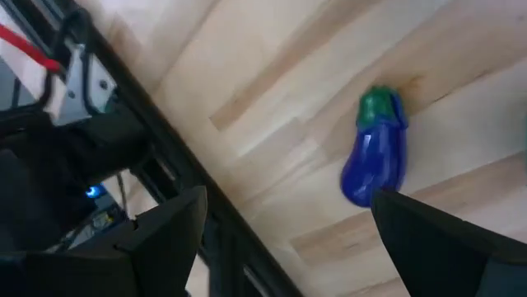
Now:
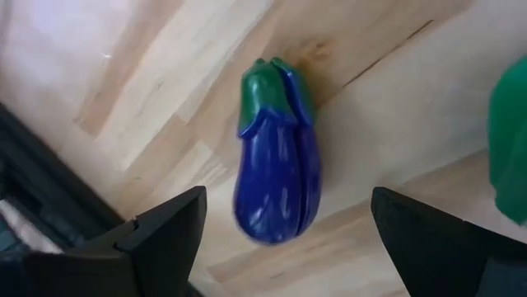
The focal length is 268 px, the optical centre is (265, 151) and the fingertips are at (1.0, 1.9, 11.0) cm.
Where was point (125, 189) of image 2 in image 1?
[236, 171]
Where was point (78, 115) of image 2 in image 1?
[213, 115]
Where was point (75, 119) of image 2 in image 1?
[210, 117]
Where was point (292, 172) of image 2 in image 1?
[392, 159]
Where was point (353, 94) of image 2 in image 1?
[433, 111]
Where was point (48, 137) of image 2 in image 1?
[181, 130]
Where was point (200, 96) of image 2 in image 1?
[318, 106]
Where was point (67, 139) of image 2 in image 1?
[197, 132]
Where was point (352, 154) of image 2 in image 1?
[429, 150]
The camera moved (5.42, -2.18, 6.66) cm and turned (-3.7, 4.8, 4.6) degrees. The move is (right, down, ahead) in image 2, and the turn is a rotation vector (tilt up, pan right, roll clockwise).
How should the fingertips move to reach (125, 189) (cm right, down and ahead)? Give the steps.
In image 1: (236, 171)
Lens distortion: small
Without the rotation = (236, 171) rotated by (3.7, -4.8, -4.6) degrees = (214, 157)
Shift in x = 214 - 125 = 89 px
Pixels from centre = 214 - 265 = -51 px
Depth = (focal length · move right - pixels from centre · move ahead) / shift = (268 · 5.42 - (-51) · 6.66) / 89 = (1452.56 - (-339.66)) / 89 = 1792.22 / 89 = 20.1 cm
Right of the camera = (x - centre x) · depth / focal length = (125 - 265) · 20.1 / 268 = -10.5 cm
Down from the camera = (y - centre y) · depth / focal length = (189 - 151) · 20.1 / 268 = 2.9 cm
From the fingertips = (right, down, depth) - fingertips = (-10.5, 2.9, 20.1) - (1.0, 1.9, 11.0) = (-11.5, 1.0, 9.1) cm
Between the fingers? no
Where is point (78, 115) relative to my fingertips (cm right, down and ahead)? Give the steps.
In image 1: (213, 115)
Lens distortion: small
Without the rotation = (213, 115) rotated by (3.7, -4.8, -4.6) degrees = (185, 102)
Shift in x = 185 - 78 = 107 px
Pixels from centre = 185 - 265 = -80 px
Depth = (focal length · move right - pixels from centre · move ahead) / shift = (268 · 5.42 - (-80) · 6.66) / 107 = (1452.56 - (-532.8)) / 107 = 1985.36 / 107 = 18.6 cm
Right of the camera ≈ -13.2 cm
Down from the camera ≈ -2.5 cm
From the fingertips = (right, down, depth) - fingertips = (-13.2, -2.5, 18.6) - (1.0, 1.9, 11.0) = (-14.2, -4.4, 7.6) cm
Between the fingers? no
